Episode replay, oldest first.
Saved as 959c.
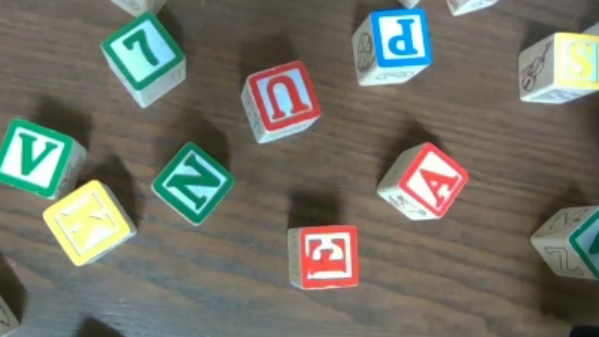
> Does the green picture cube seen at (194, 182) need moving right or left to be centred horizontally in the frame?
right
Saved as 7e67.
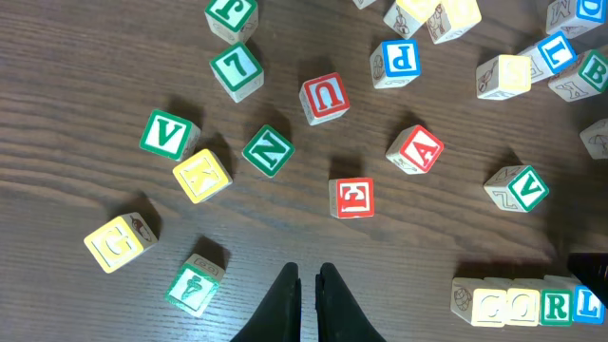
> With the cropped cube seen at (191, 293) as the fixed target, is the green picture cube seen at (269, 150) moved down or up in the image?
down
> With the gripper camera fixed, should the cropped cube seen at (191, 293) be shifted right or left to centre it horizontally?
right
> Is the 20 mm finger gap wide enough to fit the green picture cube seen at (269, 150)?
no
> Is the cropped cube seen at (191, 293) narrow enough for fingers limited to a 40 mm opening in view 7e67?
yes
